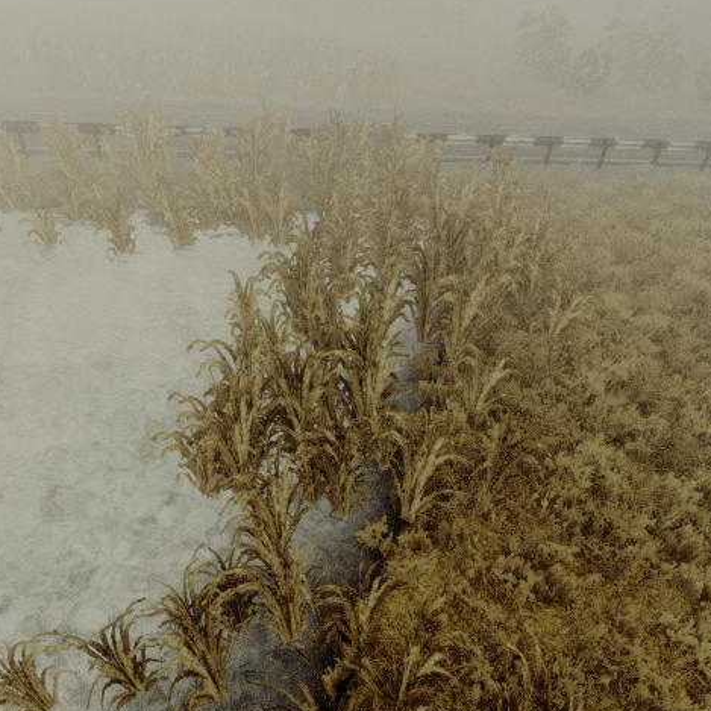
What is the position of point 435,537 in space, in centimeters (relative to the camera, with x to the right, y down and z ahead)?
(88, 203, 540)

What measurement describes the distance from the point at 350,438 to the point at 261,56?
33155 millimetres

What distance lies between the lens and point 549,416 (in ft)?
21.4

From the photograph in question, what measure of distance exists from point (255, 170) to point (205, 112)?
7.22 meters

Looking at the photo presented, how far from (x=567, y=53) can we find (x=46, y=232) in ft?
101

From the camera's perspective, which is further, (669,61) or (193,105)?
(669,61)

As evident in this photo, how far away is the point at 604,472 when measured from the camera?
241 inches

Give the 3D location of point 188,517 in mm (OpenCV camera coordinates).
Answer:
(-2015, 1961, 5709)

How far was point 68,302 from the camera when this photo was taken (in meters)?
9.62

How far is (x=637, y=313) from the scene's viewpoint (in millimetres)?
9324

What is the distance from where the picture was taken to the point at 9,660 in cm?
346

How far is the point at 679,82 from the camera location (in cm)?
3072

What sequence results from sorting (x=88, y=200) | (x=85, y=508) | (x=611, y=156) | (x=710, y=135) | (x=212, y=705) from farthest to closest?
(x=710, y=135) → (x=611, y=156) → (x=88, y=200) → (x=85, y=508) → (x=212, y=705)

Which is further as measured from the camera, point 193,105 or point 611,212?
point 193,105

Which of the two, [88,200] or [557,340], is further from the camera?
[88,200]

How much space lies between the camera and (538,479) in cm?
632

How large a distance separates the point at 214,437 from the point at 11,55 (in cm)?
2447

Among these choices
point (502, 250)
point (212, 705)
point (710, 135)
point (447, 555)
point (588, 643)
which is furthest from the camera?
point (710, 135)

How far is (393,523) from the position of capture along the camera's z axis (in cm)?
568
